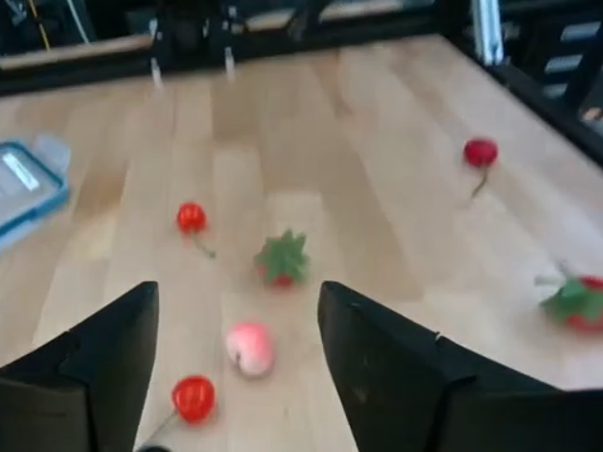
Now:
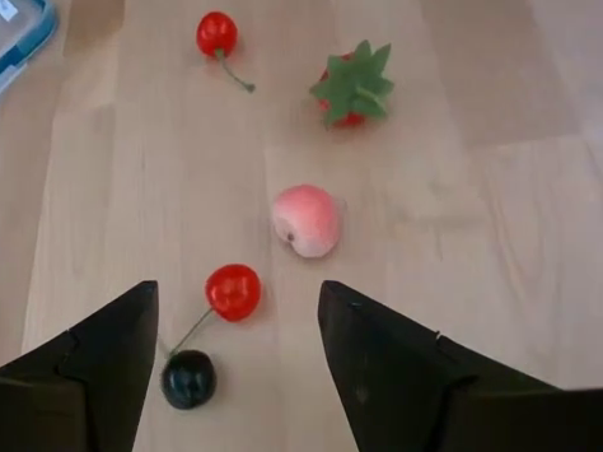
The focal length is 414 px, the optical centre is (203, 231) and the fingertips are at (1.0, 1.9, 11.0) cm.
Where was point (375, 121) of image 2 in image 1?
[299, 284]
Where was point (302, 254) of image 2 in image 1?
[246, 372]
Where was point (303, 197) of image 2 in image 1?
[249, 329]
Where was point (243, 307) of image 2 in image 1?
[200, 410]
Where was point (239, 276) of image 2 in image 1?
[198, 385]
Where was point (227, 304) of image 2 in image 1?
[187, 407]
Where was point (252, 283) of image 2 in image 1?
[208, 391]
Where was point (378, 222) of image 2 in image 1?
[301, 355]
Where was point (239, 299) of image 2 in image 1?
[197, 404]
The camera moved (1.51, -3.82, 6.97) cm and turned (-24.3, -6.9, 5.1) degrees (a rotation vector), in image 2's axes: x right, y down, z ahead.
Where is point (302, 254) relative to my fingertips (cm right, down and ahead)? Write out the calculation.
In image 1: (246, 372)
Lens distortion: small
Corrected for the turn = (246, 372) rotated by (24.3, 6.9, -5.1) degrees = (299, 186)
Parallax in y = 186 - 254 = -68 px
Pixels from centre = 186 - 231 = -45 px
Depth = (focal length * move down - pixels from centre * move ahead) / parallax = (414 * (-3.82) - (-45) * 6.97) / (-68) = (-1581.48 - (-313.65)) / (-68) = -1267.83 / (-68) = 18.6 cm
Right of the camera = (x - centre x) * depth / focal length = (302 - 203) * 18.6 / 414 = 4.4 cm
Down from the camera = (y - centre y) * depth / focal length = (254 - 231) * 18.6 / 414 = 1.0 cm
Offset = (right, down, depth) - fingertips = (4.4, 1.0, 18.6) - (1.0, 1.9, 11.0) = (3.4, -0.9, 7.6) cm
Would closing now pinch that exact spot? no
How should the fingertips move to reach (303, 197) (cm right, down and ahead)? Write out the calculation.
In image 1: (249, 329)
Lens distortion: small
Corrected for the turn = (249, 329) rotated by (24.3, 6.9, -5.1) degrees = (301, 144)
Parallax in y = 144 - 197 = -53 px
Pixels from centre = 144 - 231 = -87 px
Depth = (focal length * move down - pixels from centre * move ahead) / parallax = (414 * (-3.82) - (-87) * 6.97) / (-53) = (-1581.48 - (-606.39)) / (-53) = -975.09 / (-53) = 18.4 cm
Right of the camera = (x - centre x) * depth / focal length = (303 - 203) * 18.4 / 414 = 4.4 cm
Down from the camera = (y - centre y) * depth / focal length = (197 - 231) * 18.4 / 414 = -1.5 cm
Offset = (right, down, depth) - fingertips = (4.4, -1.5, 18.4) - (1.0, 1.9, 11.0) = (3.4, -3.4, 7.4) cm
Would closing now pinch that exact spot? no
